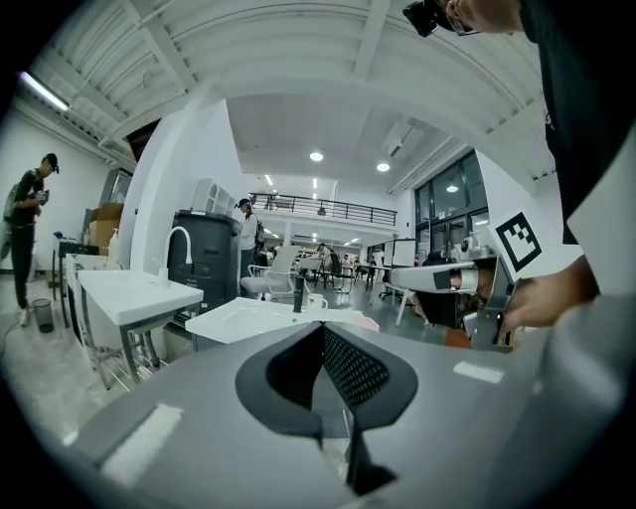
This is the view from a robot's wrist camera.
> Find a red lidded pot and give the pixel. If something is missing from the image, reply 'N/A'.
N/A
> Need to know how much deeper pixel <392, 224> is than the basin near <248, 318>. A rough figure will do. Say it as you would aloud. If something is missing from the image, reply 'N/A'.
six hundred twenty-two centimetres
